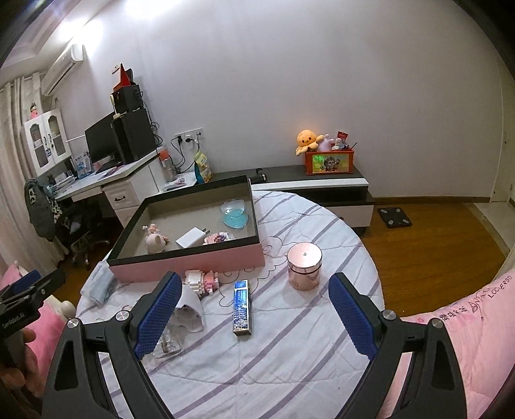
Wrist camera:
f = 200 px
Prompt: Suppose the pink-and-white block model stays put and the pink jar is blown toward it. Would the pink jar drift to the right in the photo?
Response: no

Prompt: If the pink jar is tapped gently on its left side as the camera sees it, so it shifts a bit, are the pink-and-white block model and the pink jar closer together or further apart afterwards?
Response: further apart

